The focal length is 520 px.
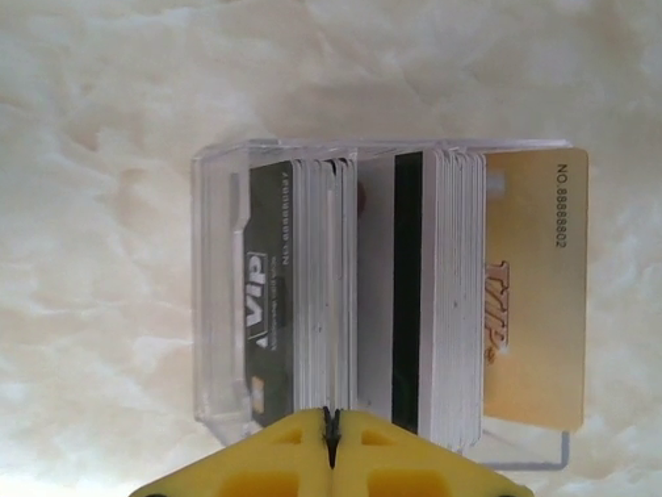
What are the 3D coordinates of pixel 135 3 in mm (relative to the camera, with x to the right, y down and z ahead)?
(-73, -92, 191)

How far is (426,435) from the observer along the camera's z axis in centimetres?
14.9

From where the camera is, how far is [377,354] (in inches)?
6.06

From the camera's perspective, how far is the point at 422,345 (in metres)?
0.15

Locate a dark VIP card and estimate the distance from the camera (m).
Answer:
(267, 291), 0.162 m

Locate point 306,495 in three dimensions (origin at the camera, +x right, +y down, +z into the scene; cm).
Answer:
(-0.3, 3.1, 6.4)

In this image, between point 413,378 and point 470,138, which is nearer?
point 413,378

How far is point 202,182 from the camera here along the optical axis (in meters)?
0.20

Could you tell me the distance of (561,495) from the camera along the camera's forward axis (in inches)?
9.20

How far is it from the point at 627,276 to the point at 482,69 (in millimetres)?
115

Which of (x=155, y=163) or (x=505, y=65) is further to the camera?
(x=505, y=65)

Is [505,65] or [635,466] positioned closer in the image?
[505,65]

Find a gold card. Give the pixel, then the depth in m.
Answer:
[535,291], 0.156 m

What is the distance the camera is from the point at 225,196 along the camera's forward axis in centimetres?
20.0

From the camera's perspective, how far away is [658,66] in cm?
23.3

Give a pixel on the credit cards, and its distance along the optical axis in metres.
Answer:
[436, 291], 0.146 metres

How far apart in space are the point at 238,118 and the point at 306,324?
3.79 inches

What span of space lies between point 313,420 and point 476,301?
0.08 metres

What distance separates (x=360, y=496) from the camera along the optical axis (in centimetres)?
6.4

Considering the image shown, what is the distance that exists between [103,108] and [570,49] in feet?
0.64

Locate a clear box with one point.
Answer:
[216, 278]
